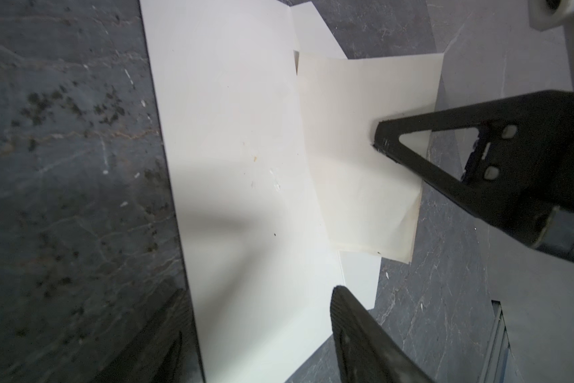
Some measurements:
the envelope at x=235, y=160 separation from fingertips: 67 mm
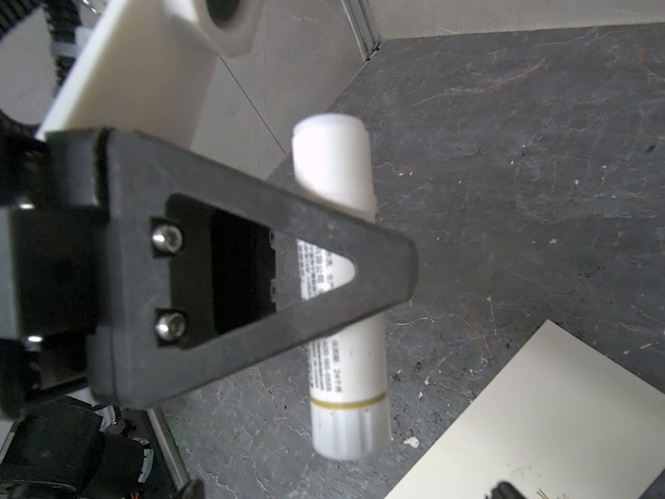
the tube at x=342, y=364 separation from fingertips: 33 mm
